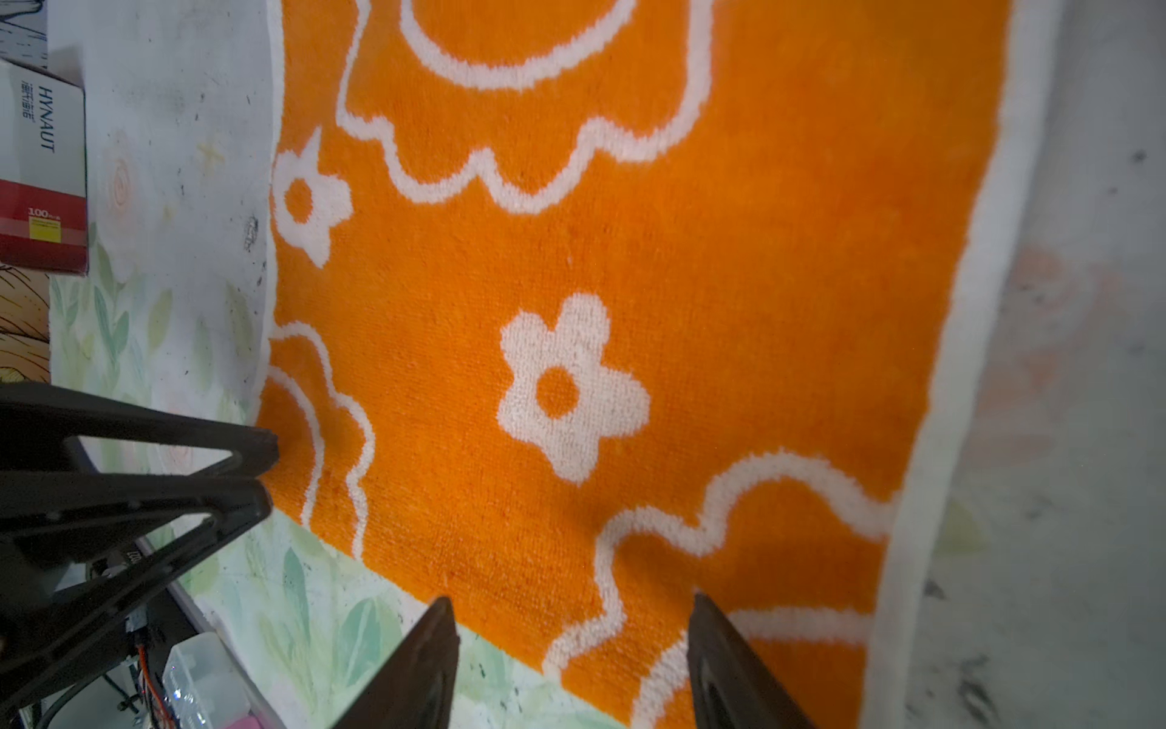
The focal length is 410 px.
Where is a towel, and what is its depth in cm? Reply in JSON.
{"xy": [645, 231], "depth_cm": 10.4}
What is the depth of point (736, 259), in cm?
9.5
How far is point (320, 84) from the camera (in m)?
0.163
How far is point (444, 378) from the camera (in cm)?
14.0
